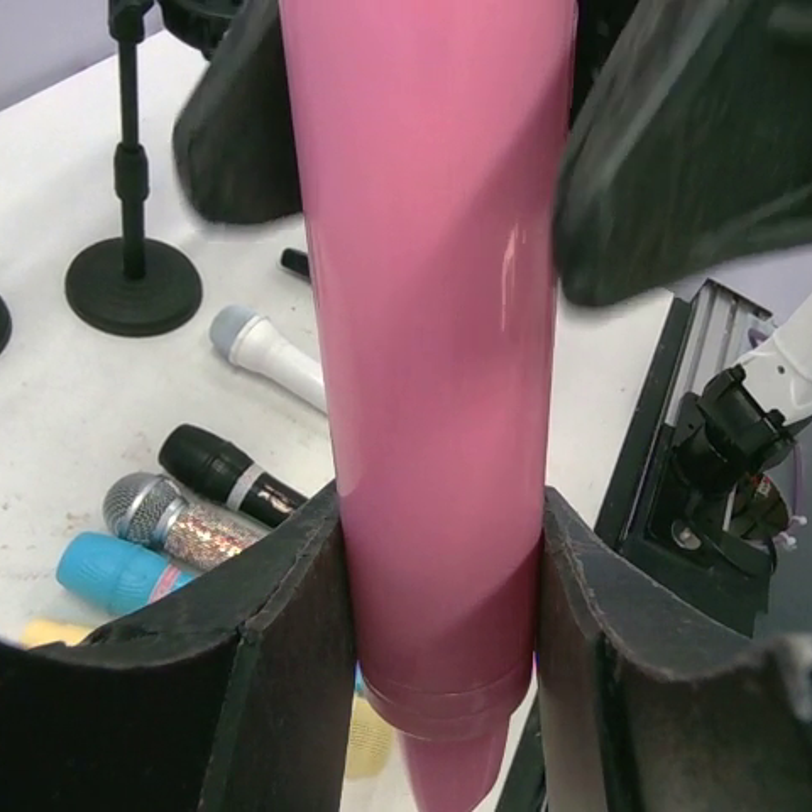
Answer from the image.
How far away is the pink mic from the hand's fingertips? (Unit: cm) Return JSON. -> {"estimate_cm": 8.9}
